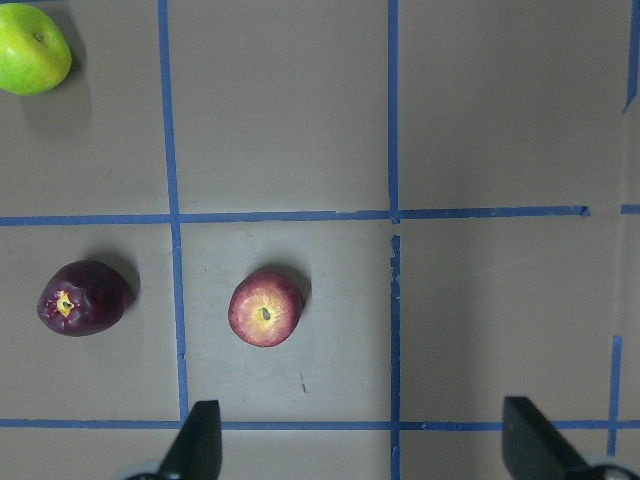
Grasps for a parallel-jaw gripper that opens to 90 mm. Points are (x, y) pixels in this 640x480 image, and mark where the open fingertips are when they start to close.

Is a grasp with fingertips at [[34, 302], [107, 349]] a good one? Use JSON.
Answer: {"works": false, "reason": "slips"}

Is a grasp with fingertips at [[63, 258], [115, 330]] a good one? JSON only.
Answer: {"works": true}

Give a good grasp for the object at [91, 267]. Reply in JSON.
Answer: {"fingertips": [[56, 263], [106, 335]]}

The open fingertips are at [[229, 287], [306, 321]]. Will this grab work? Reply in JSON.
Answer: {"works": true}

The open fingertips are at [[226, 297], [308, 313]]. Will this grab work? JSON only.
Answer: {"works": true}

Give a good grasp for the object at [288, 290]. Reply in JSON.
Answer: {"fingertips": [[230, 282], [304, 328]]}

